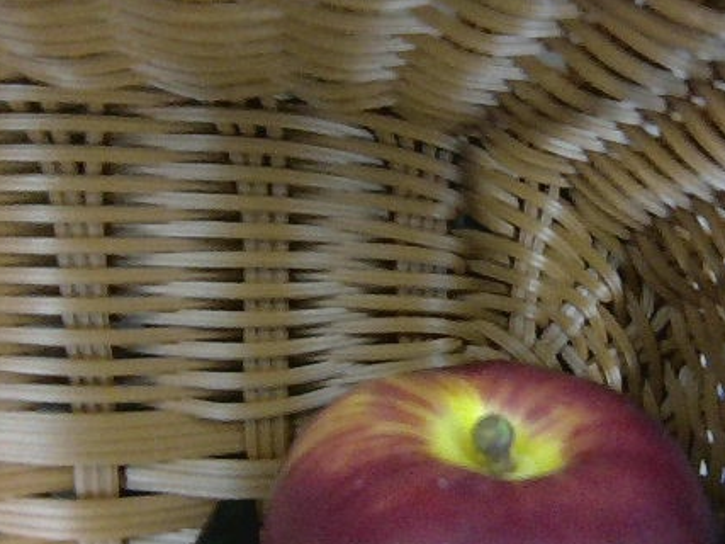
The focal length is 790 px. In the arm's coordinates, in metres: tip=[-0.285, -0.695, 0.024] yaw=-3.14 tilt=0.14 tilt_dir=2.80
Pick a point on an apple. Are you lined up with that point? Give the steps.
Apple: pixel (477, 500)
Going straight down, the gripper lands at: (478, 491)
Offset right in the picture ~ -0.009 m
Offset up in the picture ~ 0.024 m
Picture right, in the arm's axes = (cos(yaw), sin(yaw)) = (cos(-3.14), sin(-3.14)) = (-1.000, -0.002)
Picture up, in the arm's axes = (-sin(yaw), cos(yaw)) = (0.002, -1.000)
Move = offset right * picture right + offset up * picture up = -0.009 * (-1.000, -0.002) + 0.024 * (0.002, -1.000) = (0.009, -0.024) m
New position = tip + move = (-0.285, -0.695) + (0.009, -0.024) = (-0.276, -0.719) m
Distance to move = sqrt(0.009**2 + (-0.024)**2) = 0.026 m
Lined up (within 0.02 m)? 0.026 >= 0.02, so no
